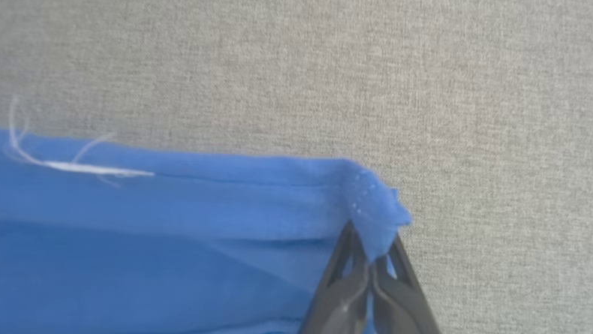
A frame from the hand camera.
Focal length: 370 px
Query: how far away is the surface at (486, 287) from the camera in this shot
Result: 14.1 centimeters
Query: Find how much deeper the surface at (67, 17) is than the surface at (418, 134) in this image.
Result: 3.4 centimeters
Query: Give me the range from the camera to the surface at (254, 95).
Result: 16.9 centimeters
